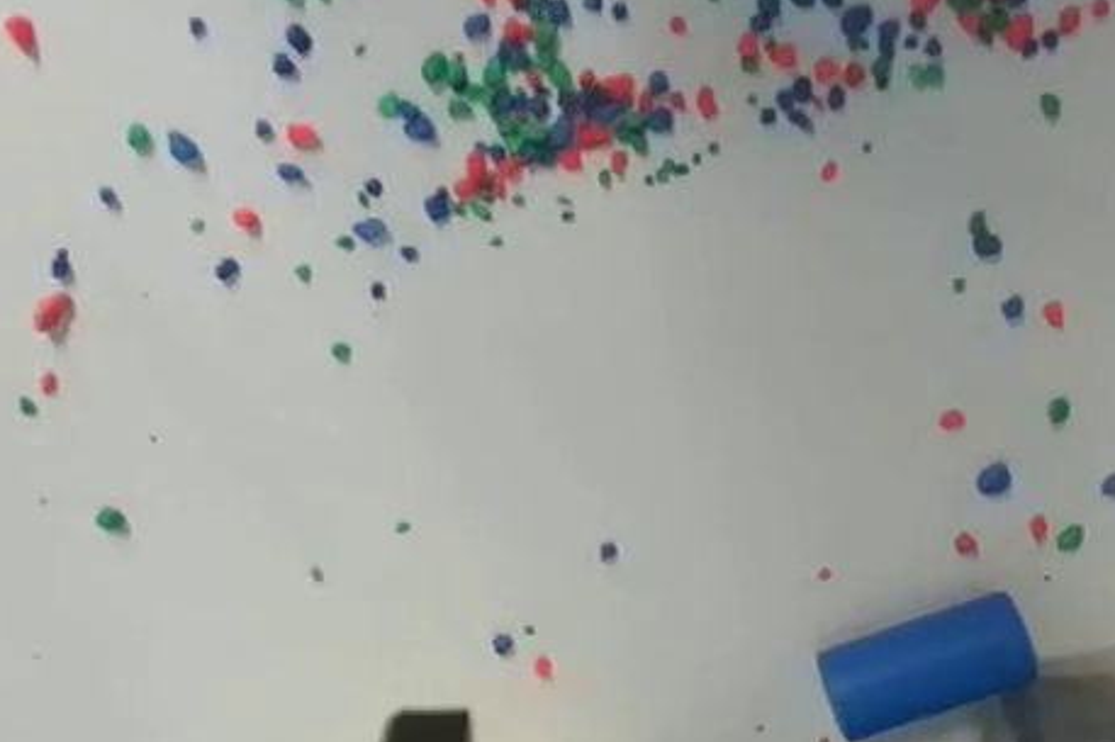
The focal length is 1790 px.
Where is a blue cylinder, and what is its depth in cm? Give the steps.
Location: (928, 667)
Endpoints: (829, 700), (1027, 633)
Apparent size = √((1027 - 829)² + (700 - 633)²) = 209 px
Real size ≈ 6.4 cm
Depth = focal length · real size / apparent size = 1790 · 6.4 / 209 = 54.8 cm
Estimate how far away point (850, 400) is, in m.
0.512
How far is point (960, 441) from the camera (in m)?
0.526
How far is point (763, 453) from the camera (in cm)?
51.7
